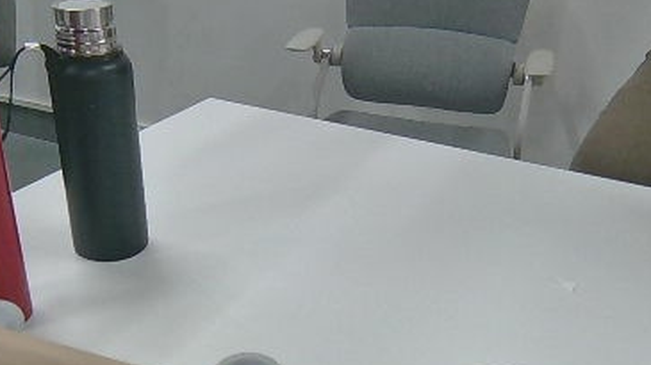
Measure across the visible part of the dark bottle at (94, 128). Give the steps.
Real span ≈ 6.7 cm
Edge pixels: (58, 134), (136, 123)
Span in the image = √((136 − 58)² + (134 − 123)²) = 79 px
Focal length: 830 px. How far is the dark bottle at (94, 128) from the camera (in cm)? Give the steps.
Depth = focal length × real span / span in the image = 830 × 6.7 / 79 = 70.4 cm
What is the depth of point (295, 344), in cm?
67.1
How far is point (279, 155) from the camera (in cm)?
101.1
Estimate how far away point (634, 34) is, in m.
2.000
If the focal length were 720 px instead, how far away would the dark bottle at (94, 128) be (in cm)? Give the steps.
Depth = focal length × real span / span in the image = 720 × 6.7 / 79 = 61.1 cm
